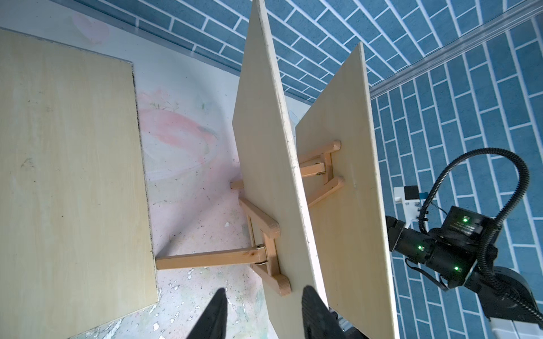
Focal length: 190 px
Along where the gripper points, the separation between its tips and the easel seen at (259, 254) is thirteen centimetres.
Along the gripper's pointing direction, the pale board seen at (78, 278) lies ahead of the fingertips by fourteen centimetres.
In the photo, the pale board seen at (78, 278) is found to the left of the gripper.
